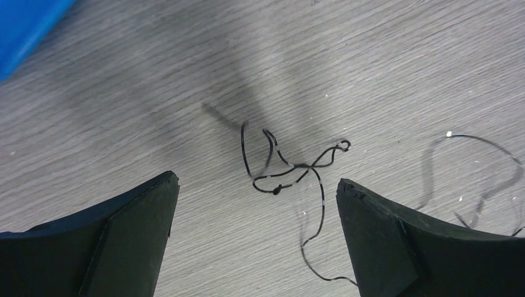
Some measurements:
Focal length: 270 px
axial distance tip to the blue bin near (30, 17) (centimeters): 2.0
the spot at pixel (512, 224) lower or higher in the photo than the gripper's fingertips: lower
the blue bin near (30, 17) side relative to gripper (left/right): left
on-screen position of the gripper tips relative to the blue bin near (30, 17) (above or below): below
